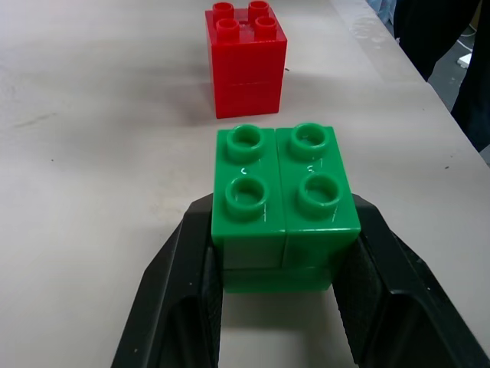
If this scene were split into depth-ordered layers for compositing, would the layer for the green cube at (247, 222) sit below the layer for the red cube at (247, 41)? no
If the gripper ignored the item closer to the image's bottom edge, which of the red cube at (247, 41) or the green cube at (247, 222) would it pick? the red cube
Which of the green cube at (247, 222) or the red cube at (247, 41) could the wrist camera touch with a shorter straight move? the green cube
